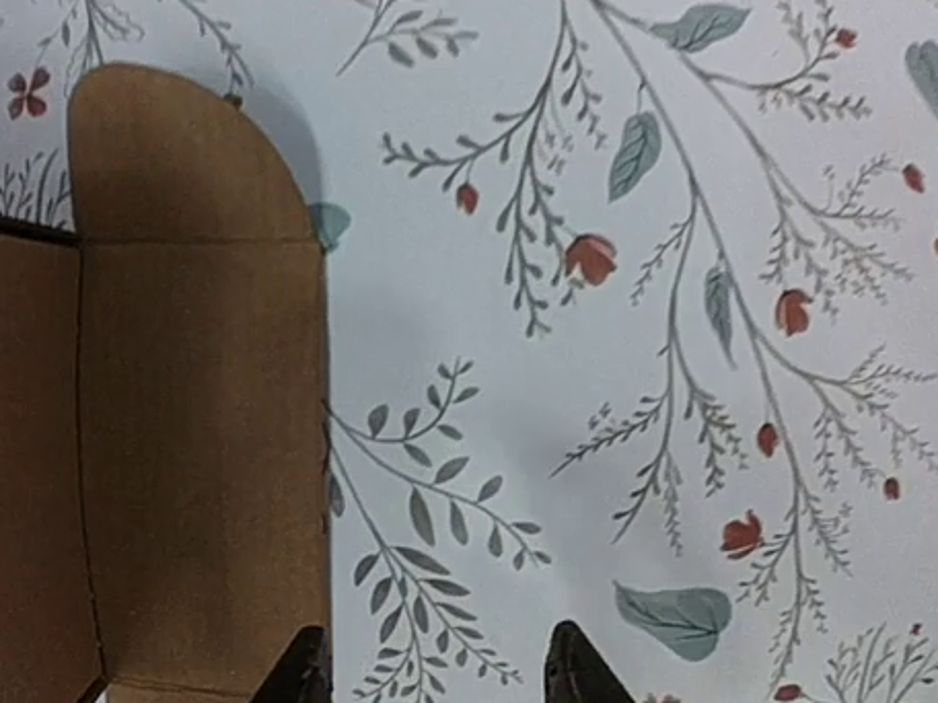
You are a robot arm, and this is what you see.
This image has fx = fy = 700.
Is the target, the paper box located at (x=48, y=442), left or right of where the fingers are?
From what I can see, left.
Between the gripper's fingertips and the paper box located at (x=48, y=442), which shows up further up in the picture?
In the picture, the paper box located at (x=48, y=442) appears further up.
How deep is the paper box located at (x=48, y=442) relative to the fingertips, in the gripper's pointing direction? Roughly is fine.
I'd say 4 centimeters.
